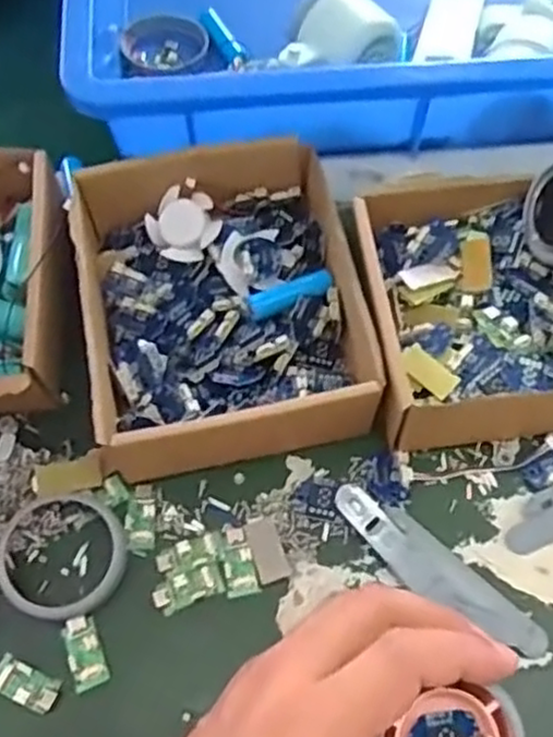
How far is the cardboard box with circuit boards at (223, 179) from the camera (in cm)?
39.8
